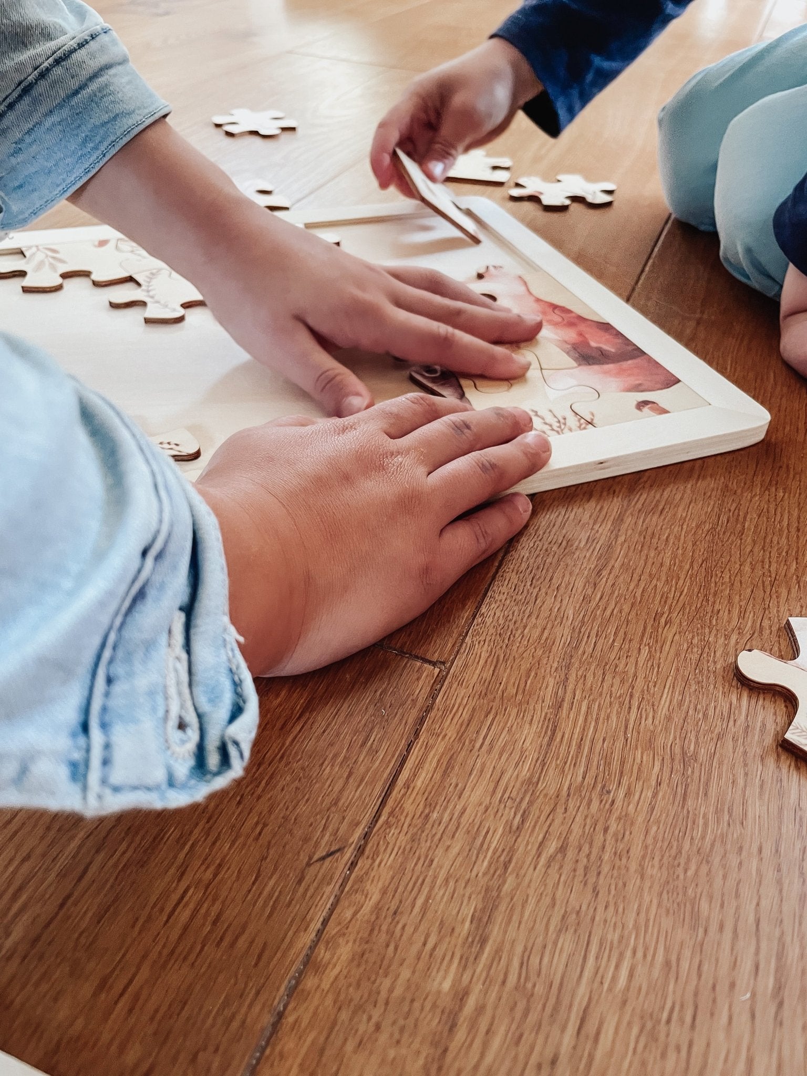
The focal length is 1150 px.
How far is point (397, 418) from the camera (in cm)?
43.2
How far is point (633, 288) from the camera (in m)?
0.58
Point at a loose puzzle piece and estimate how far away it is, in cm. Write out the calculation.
Location: (563, 190)
Edges: (510, 188), (612, 193)
Apparent size = sqrt((612 - 510)^2 + (193 - 188)^2) = 102 px
True size ≈ 6.0 cm
Depth = focal length * true size / apparent size = 1150 * 6.0 / 102 = 67.6 cm
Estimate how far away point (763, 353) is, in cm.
53.3
